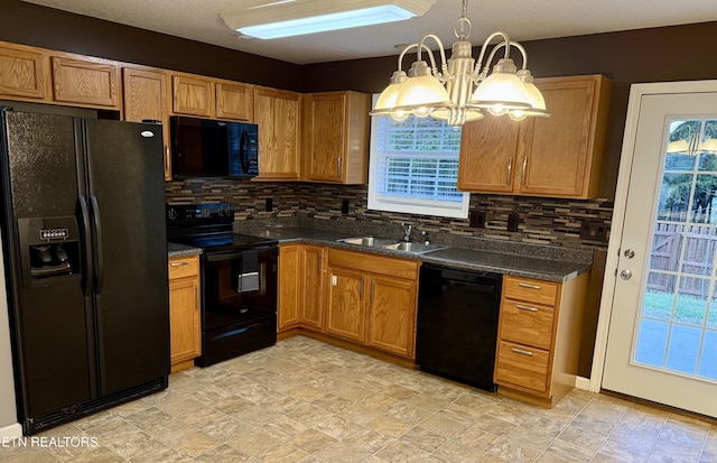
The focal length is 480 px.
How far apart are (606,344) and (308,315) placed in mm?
2329

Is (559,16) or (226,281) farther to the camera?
(226,281)

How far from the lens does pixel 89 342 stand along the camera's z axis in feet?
9.12

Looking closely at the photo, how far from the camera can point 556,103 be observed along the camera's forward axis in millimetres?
3143

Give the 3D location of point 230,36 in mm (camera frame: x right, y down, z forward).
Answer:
(-977, -1484, 3654)

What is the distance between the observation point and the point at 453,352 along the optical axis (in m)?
3.39

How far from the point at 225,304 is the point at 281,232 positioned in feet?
3.27

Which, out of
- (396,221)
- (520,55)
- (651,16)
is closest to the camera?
(651,16)

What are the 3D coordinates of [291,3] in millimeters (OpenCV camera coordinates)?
(-379, -1292, 2727)

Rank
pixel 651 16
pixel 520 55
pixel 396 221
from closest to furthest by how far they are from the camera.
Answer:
pixel 651 16 → pixel 520 55 → pixel 396 221

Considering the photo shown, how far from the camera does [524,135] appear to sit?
3.27 metres

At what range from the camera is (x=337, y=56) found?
429 centimetres

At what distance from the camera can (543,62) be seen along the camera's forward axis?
3.40 meters

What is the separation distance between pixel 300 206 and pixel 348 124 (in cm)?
112

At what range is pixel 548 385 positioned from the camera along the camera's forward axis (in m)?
3.05

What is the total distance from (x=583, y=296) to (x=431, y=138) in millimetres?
1728

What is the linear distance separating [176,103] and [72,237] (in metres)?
1.30

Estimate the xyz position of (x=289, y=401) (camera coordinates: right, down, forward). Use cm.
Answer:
(-44, 110, 310)

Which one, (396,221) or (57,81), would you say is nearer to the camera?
(57,81)

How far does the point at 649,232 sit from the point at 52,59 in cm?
389

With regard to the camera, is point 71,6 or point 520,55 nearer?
point 71,6

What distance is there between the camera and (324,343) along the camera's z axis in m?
4.16

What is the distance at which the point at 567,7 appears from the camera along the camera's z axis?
268cm
